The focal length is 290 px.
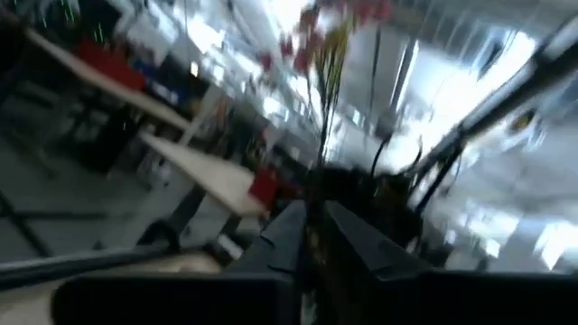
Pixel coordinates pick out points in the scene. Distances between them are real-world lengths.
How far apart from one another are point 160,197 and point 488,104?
351.3 centimetres

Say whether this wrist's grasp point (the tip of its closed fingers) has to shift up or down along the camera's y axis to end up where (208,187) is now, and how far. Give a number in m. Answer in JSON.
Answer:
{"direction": "down", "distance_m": 0.103}

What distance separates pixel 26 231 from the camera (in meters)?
1.697

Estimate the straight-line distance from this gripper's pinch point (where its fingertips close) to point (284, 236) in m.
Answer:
0.037

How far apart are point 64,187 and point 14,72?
107.3cm

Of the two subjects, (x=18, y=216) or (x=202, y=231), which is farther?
(x=202, y=231)

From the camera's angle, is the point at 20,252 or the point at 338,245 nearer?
the point at 338,245

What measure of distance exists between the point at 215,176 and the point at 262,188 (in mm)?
384

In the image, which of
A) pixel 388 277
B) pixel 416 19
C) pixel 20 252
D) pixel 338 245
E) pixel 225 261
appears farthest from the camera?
pixel 416 19

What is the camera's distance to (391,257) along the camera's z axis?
6.5 cm

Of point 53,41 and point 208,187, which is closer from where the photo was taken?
point 208,187

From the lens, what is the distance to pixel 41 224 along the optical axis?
72.19 inches

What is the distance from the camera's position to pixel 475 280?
3.6cm

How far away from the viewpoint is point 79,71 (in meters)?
2.247

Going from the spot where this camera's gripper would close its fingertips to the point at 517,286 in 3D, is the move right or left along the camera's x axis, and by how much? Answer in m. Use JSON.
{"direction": "right", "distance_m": 0.018}

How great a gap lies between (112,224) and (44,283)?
2281 mm

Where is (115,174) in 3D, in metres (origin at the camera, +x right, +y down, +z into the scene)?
(-2.002, 0.112, 3.309)

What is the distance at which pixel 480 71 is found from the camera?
2256mm

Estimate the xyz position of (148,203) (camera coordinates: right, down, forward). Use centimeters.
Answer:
(-154.9, 42.2, 316.8)

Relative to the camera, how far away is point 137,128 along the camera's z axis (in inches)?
135.25

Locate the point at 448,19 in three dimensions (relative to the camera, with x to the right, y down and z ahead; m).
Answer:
(1.146, -1.059, 2.106)

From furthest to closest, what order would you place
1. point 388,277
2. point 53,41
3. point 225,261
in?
point 53,41, point 225,261, point 388,277

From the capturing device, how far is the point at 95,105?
3161mm

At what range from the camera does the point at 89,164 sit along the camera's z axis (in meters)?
3.112

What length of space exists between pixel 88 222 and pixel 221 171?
1057 millimetres

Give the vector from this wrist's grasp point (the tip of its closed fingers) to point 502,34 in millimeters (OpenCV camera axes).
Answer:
(1410, -892, 1828)

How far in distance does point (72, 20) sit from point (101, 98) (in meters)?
0.803
